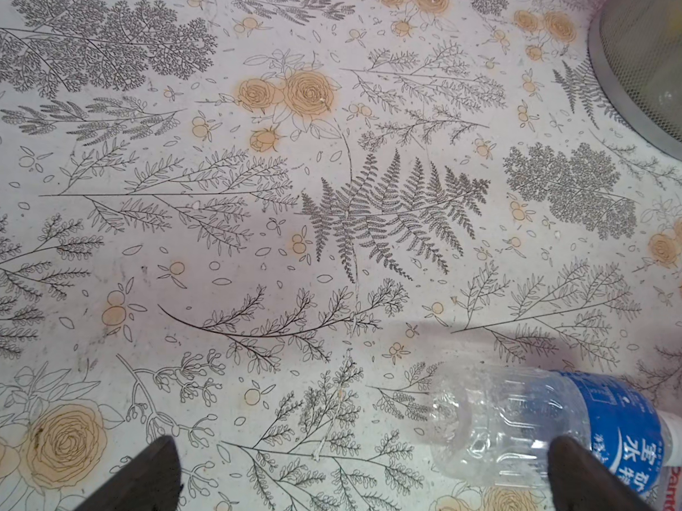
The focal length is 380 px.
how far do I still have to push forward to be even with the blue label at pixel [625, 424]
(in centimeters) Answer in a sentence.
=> For the fingertips to be even with the blue label at pixel [625, 424], the arm must advance 7.6 cm.
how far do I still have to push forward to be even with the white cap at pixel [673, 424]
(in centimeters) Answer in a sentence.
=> For the fingertips to be even with the white cap at pixel [673, 424], the arm must advance 9.5 cm.
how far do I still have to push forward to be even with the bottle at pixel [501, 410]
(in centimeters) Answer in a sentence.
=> For the fingertips to be even with the bottle at pixel [501, 410], the arm must advance 7.7 cm.
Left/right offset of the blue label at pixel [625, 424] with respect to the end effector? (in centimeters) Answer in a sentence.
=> Taken left-right from the claw, the blue label at pixel [625, 424] is located 13.7 cm to the right.
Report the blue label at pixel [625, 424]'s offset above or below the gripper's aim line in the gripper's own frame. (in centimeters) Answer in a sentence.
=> The up/down move of the end effector in its own frame that lines it up with the blue label at pixel [625, 424] is 8.8 cm down.
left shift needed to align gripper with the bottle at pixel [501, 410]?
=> no
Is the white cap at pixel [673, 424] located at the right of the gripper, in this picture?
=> yes
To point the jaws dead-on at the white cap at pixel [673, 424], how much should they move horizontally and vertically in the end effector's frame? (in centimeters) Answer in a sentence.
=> The alignment correction needed for the white cap at pixel [673, 424] in the end effector's frame is 18.5 cm to the right and 11.1 cm down.
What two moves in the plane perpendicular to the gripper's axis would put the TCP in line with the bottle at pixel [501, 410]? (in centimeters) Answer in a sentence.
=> The sideways and vertical offset from the gripper's axis to the bottle at pixel [501, 410] is 6.9 cm to the right and 7.9 cm down.
